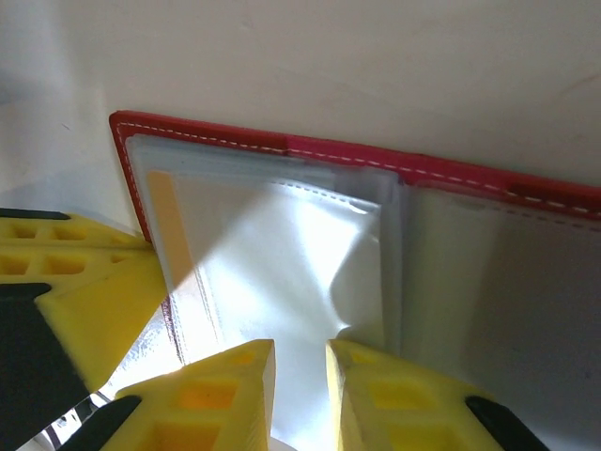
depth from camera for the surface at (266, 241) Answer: Estimated at 92 mm.
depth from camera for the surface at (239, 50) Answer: Estimated at 76 mm.
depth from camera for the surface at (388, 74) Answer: Estimated at 63 mm.
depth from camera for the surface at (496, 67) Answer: Estimated at 55 mm.
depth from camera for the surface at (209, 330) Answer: Estimated at 126 mm.
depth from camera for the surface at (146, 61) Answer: Estimated at 91 mm.
